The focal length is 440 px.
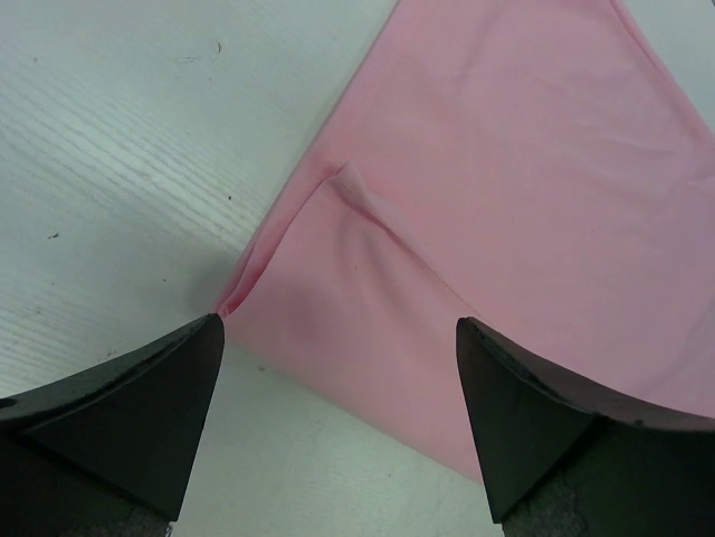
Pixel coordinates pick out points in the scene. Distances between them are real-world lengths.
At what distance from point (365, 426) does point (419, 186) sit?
0.145m

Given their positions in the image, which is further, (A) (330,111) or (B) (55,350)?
(A) (330,111)

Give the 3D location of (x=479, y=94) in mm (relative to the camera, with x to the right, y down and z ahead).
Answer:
(77, -110, 269)

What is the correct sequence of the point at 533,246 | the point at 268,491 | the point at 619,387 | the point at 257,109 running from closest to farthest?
the point at 257,109 < the point at 268,491 < the point at 533,246 < the point at 619,387

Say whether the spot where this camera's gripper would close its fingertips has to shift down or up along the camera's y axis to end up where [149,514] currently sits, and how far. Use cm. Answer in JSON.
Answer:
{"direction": "down", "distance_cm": 3.7}

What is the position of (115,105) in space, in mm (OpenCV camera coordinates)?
(-103, -72, 187)

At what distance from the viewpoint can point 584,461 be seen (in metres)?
0.066

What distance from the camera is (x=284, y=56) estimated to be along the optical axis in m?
0.216

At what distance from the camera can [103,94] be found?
0.606ft

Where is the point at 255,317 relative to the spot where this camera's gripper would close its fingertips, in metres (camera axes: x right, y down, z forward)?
(-0.046, 0.005, 0.075)

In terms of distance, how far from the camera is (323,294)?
0.239 metres

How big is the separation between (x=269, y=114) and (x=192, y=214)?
0.203 ft

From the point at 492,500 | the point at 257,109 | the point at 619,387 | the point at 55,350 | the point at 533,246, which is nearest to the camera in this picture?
the point at 492,500

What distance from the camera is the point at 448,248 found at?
10.70 inches

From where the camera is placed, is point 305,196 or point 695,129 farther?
point 695,129

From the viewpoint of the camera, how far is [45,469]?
6.5 centimetres

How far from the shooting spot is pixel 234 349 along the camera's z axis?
22.2cm

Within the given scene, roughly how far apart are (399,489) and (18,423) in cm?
25.7

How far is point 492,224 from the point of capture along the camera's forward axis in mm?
285

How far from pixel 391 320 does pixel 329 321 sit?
4.0cm

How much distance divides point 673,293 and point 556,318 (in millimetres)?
147

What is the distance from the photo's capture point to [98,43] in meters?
0.182

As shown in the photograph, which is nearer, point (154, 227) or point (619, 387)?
point (154, 227)

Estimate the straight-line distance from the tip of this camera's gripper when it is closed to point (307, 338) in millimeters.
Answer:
93

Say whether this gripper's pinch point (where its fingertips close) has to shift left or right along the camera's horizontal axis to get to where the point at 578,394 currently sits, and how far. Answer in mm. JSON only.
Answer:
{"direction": "right", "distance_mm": 47}

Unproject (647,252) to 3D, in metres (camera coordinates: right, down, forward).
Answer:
(0.243, -0.018, 0.361)

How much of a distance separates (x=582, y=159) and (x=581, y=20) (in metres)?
0.093
